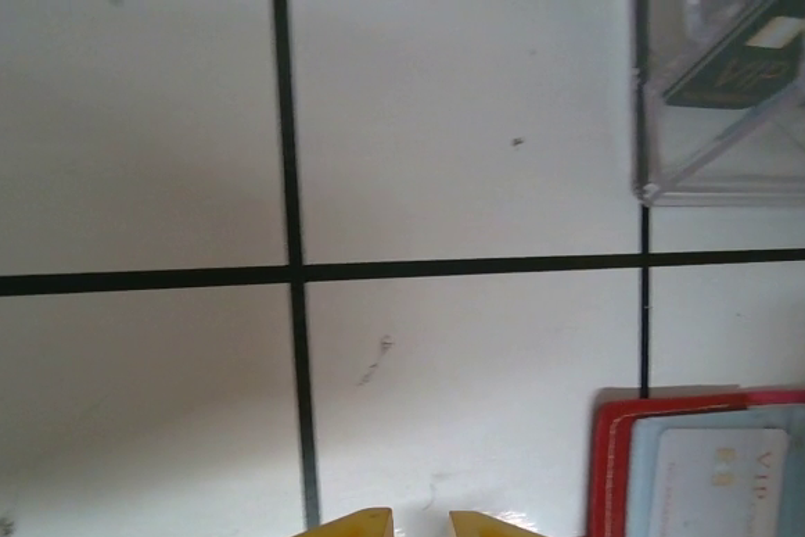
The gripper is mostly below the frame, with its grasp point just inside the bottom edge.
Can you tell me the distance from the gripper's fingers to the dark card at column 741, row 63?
about 0.140m
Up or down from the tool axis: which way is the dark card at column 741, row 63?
up
